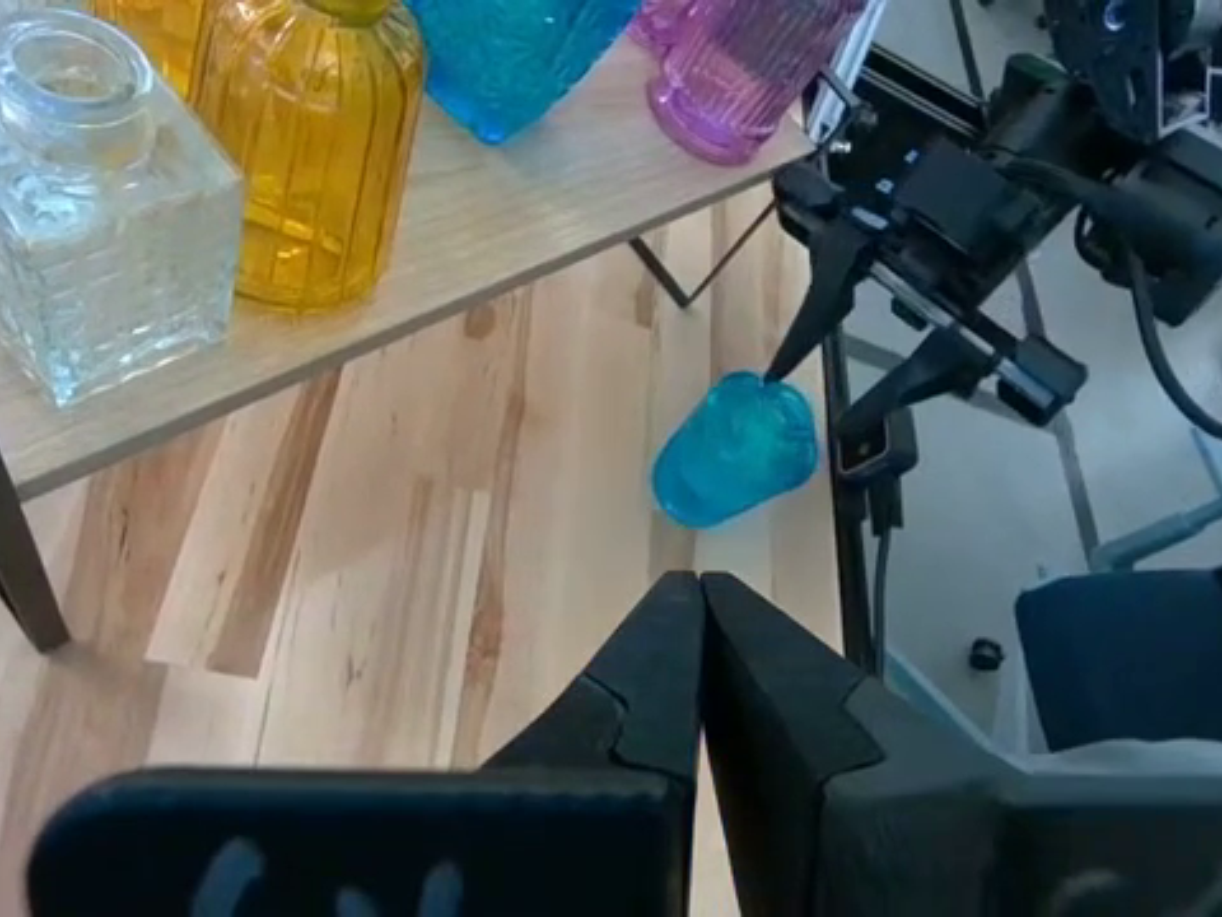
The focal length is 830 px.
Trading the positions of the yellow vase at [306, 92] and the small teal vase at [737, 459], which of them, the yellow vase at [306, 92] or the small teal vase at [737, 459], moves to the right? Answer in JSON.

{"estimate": "the yellow vase"}

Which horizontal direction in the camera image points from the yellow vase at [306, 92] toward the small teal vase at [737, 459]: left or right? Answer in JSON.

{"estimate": "right"}

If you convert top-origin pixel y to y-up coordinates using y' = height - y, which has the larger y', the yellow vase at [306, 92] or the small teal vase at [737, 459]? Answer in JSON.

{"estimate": "the yellow vase"}

